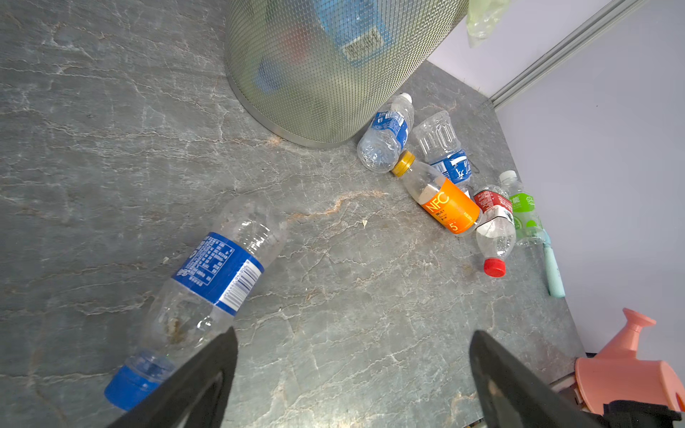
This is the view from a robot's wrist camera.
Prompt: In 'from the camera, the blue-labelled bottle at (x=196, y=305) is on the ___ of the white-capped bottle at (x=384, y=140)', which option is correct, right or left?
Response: left

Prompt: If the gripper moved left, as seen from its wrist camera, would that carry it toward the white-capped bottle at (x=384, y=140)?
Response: no

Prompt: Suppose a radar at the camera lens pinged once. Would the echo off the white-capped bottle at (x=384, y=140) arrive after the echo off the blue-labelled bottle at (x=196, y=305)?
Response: yes

